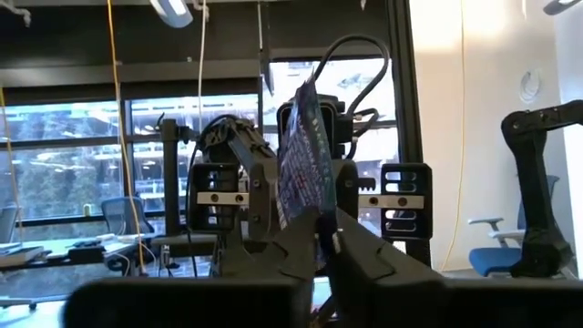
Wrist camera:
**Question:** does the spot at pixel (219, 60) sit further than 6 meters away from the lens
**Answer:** No.

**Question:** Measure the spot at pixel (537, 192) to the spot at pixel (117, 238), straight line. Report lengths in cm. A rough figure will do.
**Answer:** 244

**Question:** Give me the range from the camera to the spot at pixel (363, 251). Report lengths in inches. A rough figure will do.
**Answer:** 3

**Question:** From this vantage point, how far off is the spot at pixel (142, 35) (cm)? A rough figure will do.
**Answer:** 267

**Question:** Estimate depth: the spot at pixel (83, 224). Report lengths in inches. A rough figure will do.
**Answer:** 119

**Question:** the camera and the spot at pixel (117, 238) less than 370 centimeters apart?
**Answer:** Yes.

